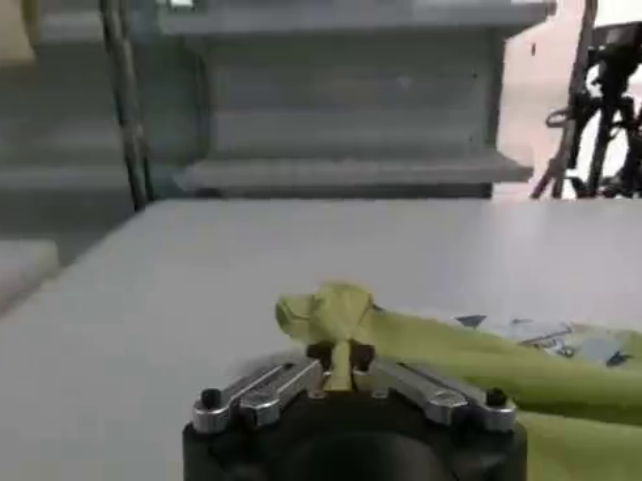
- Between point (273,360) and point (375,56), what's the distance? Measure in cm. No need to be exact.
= 125
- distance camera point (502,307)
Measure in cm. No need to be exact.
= 34
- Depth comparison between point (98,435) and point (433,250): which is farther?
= point (433,250)
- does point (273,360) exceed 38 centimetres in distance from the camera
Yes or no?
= No.
